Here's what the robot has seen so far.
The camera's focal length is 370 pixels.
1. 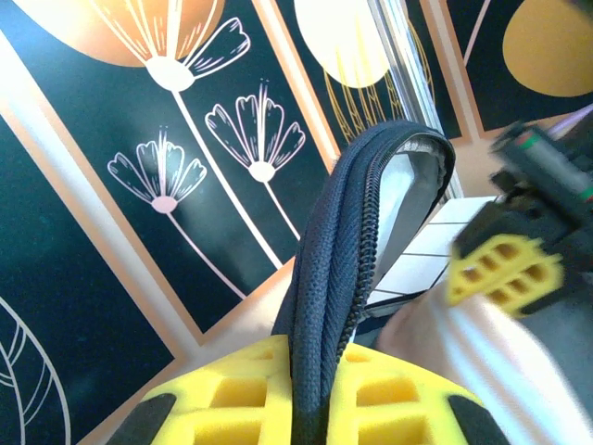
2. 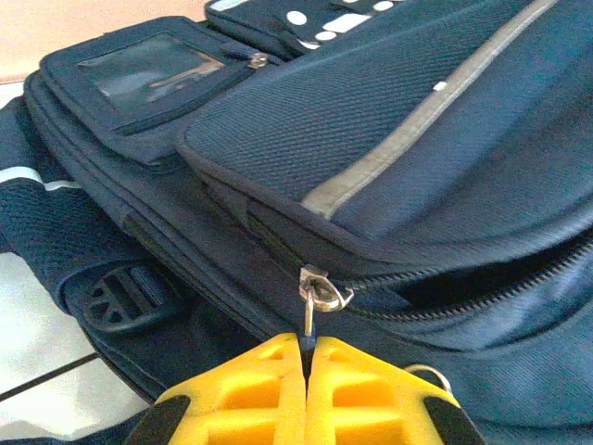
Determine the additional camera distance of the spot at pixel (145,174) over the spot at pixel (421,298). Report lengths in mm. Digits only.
72

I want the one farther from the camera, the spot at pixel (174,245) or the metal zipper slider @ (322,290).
spot at pixel (174,245)

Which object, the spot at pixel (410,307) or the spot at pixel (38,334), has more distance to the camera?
spot at pixel (38,334)

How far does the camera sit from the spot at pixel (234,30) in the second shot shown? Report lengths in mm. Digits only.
274

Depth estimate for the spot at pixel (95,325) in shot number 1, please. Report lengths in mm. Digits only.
391

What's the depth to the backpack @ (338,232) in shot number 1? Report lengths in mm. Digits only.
73

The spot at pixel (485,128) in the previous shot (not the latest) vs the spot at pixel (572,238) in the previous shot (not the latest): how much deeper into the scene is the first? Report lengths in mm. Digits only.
513

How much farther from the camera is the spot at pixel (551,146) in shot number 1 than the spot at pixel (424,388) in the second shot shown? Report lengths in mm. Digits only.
101

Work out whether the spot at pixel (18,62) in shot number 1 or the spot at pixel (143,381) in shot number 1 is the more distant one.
spot at pixel (143,381) in shot number 1

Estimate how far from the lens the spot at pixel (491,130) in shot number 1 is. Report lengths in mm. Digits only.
679

